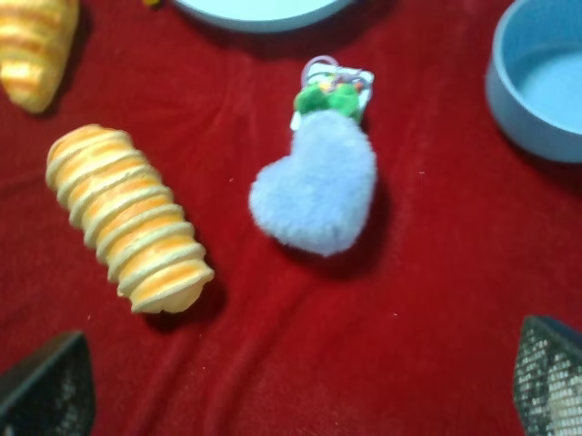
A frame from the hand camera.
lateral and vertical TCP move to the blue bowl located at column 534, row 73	18.0 centimetres right, 1.6 centimetres up
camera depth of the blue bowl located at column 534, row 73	40.1 centimetres
